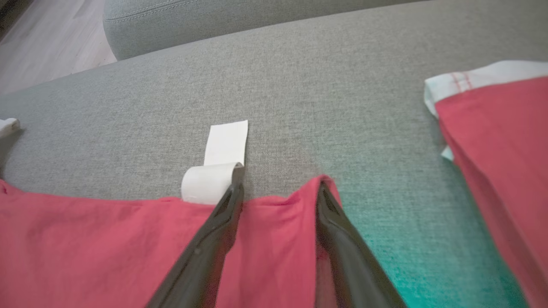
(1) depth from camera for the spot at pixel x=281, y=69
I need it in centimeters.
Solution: 15.3cm
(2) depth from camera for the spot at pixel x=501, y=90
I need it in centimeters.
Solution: 8.7cm
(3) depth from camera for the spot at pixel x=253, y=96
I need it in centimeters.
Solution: 14.7cm
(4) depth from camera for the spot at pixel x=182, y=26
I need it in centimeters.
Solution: 32.6cm
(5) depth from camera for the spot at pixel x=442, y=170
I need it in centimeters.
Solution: 9.7cm
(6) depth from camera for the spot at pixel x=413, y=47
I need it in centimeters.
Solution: 13.9cm
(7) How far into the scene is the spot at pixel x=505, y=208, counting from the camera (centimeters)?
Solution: 6.2cm
